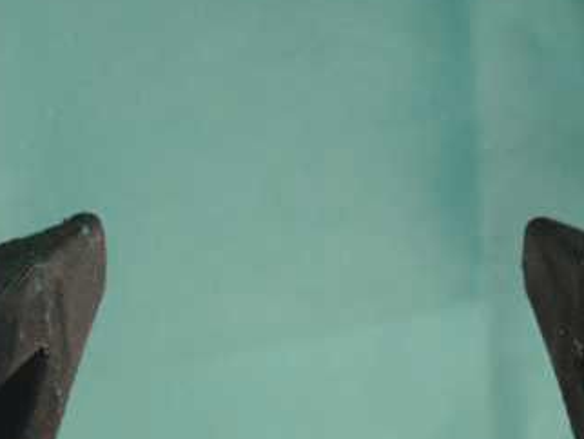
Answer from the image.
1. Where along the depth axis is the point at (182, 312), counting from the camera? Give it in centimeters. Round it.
From where the picture was taken, the point at (182, 312) is about 42 centimeters away.
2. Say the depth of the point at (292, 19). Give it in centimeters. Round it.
The z-distance from the camera to the point at (292, 19) is 38 centimeters.
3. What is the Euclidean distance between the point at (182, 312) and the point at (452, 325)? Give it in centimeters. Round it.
The actual distance between the point at (182, 312) and the point at (452, 325) is close to 10 centimeters.
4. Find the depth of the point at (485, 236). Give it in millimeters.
The depth of the point at (485, 236) is 421 millimeters.
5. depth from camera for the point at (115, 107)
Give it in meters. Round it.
From where the picture was taken, the point at (115, 107) is about 0.38 meters away.
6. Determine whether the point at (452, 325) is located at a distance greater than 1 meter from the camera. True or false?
False.
